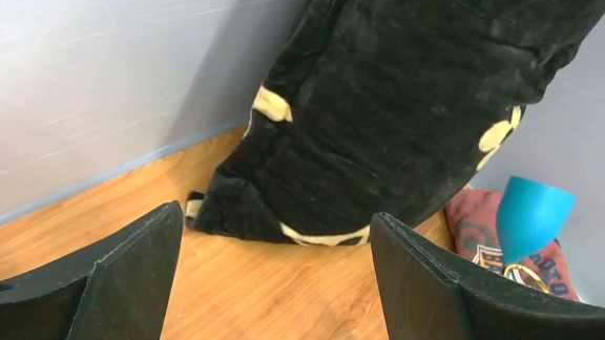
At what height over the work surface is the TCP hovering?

380 millimeters

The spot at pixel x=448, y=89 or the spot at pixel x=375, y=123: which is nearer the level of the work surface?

the spot at pixel x=375, y=123

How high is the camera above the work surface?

504 millimeters

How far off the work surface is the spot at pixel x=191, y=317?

0 millimeters

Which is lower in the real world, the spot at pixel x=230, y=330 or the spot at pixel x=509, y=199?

the spot at pixel x=230, y=330

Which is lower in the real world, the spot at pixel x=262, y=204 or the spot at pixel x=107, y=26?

the spot at pixel x=262, y=204

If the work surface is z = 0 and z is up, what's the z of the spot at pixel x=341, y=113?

230 millimeters

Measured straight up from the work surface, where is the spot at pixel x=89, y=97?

157 millimeters

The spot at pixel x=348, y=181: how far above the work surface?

172 millimeters

